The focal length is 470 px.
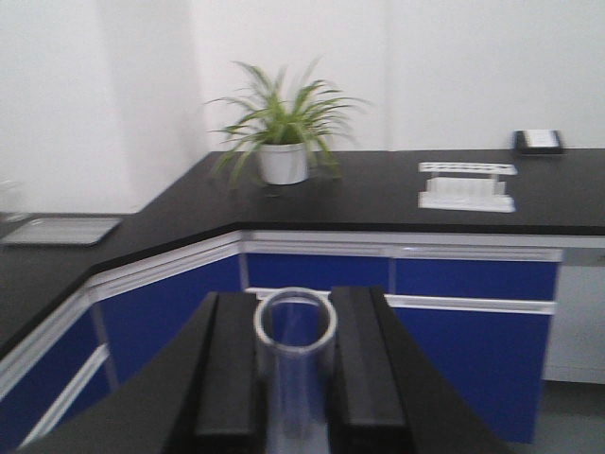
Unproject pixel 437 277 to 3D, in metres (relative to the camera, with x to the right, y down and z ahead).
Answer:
(0.365, 0.178, 1.178)

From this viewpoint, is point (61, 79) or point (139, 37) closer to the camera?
point (61, 79)

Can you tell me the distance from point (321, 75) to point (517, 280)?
986mm

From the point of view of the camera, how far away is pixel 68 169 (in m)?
1.220

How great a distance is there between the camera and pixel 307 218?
45.94 inches

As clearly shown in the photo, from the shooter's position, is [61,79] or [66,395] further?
[61,79]

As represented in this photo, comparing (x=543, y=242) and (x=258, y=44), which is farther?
(x=258, y=44)

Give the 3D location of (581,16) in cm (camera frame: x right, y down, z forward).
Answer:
(95.9, -63.1, 155.2)

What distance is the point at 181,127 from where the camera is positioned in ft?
5.215

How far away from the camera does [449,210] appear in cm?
117.2

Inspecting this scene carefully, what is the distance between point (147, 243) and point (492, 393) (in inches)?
39.07

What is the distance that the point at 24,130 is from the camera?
3.912ft

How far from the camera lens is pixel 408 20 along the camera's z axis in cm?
162.6

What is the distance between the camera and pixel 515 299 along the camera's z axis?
117.1 cm

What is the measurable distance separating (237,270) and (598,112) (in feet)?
4.521

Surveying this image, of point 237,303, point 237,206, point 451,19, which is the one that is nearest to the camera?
point 237,303

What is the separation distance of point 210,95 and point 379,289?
1789mm

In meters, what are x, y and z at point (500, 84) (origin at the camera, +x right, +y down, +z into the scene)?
(0.735, -0.432, 1.658)

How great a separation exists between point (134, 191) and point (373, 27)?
39.62 inches

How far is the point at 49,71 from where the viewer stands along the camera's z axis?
112.6cm

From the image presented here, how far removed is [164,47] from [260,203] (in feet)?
1.955

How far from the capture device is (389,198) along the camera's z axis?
127.6cm

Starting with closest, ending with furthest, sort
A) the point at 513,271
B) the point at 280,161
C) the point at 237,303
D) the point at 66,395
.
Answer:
the point at 237,303 → the point at 66,395 → the point at 513,271 → the point at 280,161
